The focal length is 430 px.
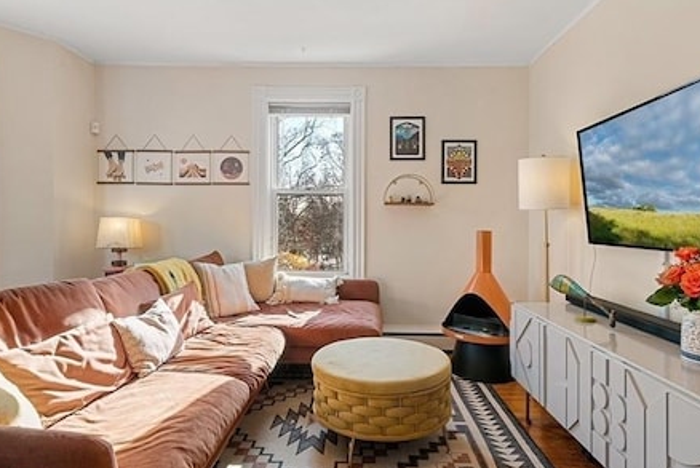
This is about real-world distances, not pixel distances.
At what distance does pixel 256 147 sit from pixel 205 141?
471 mm

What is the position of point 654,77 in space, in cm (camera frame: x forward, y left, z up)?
(208, -152, 78)

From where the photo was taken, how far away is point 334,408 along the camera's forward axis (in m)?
2.07

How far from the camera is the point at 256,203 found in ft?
12.8

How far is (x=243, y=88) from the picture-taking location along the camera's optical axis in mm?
3897

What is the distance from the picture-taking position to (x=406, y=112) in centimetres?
384

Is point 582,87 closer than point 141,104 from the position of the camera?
Yes

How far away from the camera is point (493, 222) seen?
12.5 ft

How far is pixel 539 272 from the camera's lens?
3525 mm

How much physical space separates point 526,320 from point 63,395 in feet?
7.46

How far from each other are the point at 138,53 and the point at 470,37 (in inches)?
108

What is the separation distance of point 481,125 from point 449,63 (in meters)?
0.62

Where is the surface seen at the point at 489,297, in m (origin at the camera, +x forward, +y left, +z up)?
(3.14, -1.04, -0.47)

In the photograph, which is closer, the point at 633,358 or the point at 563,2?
the point at 633,358

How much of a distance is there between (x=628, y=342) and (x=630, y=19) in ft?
5.67

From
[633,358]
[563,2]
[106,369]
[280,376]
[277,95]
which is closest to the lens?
[633,358]

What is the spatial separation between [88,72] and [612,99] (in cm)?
413

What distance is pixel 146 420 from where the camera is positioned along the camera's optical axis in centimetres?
164

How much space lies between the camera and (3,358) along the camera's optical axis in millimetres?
1637

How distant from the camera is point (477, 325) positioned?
3.20 meters

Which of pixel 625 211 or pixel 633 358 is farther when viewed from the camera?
pixel 625 211

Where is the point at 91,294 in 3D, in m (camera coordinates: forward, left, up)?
(2.23, 1.32, -0.31)

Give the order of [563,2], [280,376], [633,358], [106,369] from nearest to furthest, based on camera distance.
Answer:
[633,358], [106,369], [563,2], [280,376]
